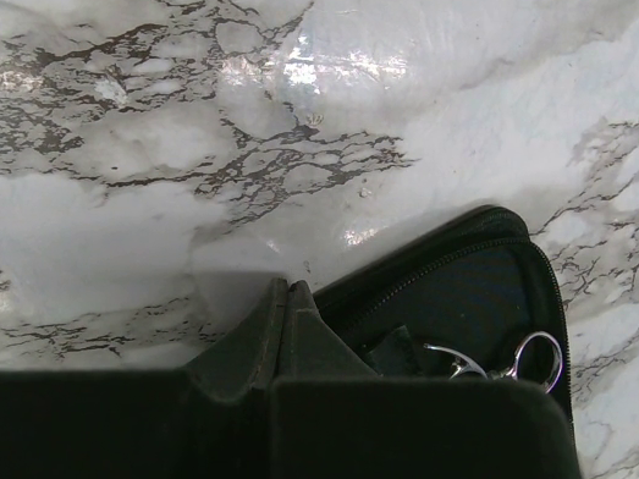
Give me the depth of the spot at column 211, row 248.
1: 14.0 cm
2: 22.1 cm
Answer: 1
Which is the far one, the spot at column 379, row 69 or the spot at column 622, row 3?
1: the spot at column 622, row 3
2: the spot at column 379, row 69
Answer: 1
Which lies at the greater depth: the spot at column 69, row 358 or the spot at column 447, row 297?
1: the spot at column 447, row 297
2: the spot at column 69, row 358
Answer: 1
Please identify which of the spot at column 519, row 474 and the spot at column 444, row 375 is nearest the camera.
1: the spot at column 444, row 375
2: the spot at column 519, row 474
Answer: 2
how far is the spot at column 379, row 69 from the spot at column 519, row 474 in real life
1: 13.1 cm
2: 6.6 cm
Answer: 1
